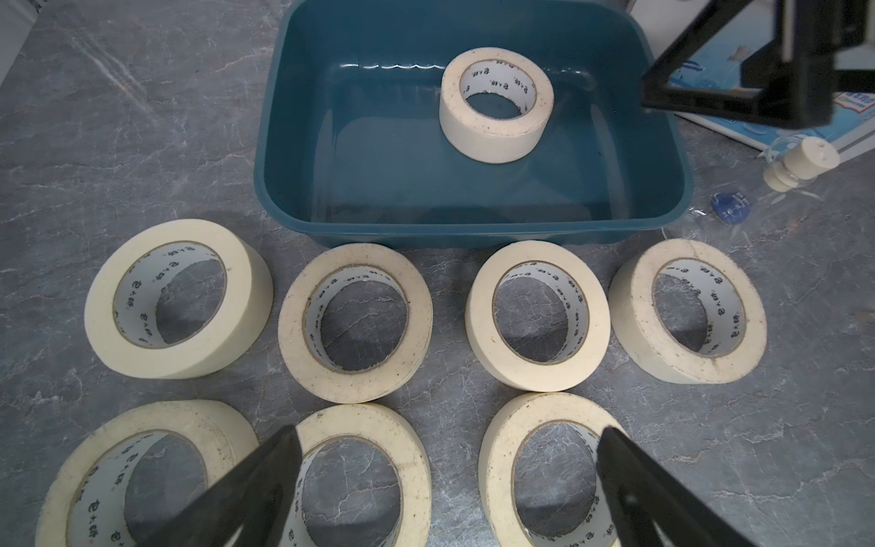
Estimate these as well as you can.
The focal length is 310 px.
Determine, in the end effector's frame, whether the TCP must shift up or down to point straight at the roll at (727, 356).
down
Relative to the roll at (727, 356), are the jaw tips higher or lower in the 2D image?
lower
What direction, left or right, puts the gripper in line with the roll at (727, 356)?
right
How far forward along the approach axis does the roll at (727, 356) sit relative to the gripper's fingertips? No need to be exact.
0.12 meters
